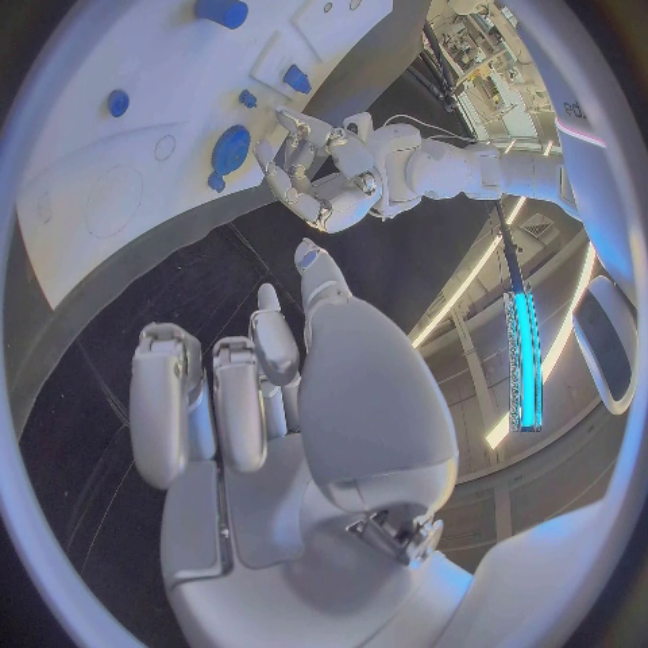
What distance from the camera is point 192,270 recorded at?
66.3cm

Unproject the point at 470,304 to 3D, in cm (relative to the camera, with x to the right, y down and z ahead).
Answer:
(268.7, -26.4, 252.4)

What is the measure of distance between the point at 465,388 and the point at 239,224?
284.8cm

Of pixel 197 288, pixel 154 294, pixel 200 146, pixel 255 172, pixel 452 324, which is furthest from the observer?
pixel 452 324

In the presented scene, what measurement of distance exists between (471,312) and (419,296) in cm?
229.9

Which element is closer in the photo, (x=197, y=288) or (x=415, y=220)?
(x=197, y=288)

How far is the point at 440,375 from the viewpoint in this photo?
225.7 cm

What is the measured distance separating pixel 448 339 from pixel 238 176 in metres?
3.016

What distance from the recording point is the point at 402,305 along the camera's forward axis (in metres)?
1.211

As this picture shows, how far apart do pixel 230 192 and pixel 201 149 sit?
13.0 cm

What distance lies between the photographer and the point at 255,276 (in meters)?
0.962

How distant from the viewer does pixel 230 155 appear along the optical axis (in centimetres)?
17.9

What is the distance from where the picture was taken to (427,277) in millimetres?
1092

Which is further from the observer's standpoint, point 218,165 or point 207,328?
point 207,328

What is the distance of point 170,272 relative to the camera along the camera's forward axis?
0.579 metres

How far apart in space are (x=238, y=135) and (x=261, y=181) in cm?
18.6

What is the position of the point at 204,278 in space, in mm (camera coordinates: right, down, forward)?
(-503, -158, 709)

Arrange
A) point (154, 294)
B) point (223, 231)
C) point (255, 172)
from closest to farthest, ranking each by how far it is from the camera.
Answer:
point (255, 172), point (154, 294), point (223, 231)

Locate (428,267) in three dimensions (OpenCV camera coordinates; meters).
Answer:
(0.735, -0.293, 1.053)

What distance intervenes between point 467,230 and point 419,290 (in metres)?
0.492

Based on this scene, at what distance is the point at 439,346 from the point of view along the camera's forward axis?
2482 mm

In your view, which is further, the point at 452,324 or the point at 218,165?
the point at 452,324

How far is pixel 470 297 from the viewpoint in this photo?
258.7 cm
